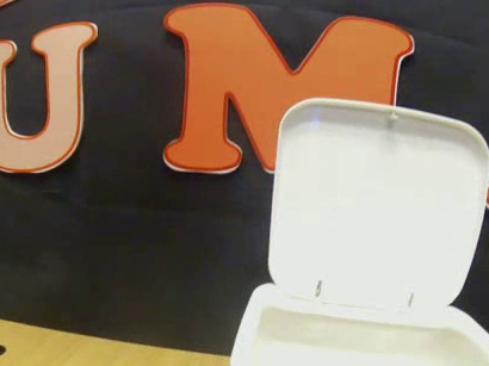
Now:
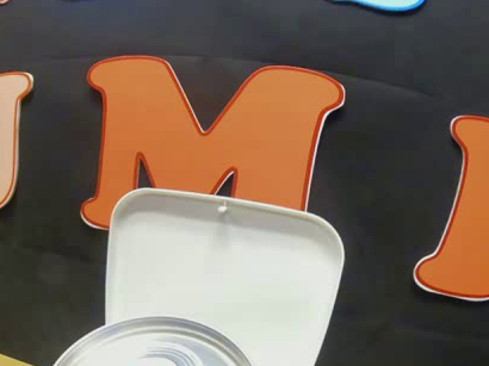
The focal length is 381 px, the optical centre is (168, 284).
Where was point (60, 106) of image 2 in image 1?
[126, 56]
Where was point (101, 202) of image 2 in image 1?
[188, 142]
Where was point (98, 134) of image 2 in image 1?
[180, 76]
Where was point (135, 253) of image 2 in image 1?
[303, 163]
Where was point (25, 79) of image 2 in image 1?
[88, 28]
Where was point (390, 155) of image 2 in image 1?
[454, 95]
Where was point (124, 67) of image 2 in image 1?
[205, 13]
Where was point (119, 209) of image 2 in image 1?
[284, 121]
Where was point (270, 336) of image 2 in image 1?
[434, 237]
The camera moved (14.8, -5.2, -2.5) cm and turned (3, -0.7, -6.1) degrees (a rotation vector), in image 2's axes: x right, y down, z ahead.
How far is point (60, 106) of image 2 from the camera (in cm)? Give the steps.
Match in image 1: (126, 56)
Lens distortion: too large to triangulate
Depth ≈ 48.1 cm
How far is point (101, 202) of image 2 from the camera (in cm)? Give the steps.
Match in image 1: (188, 142)
Lens distortion: too large to triangulate
Depth ≈ 52.0 cm
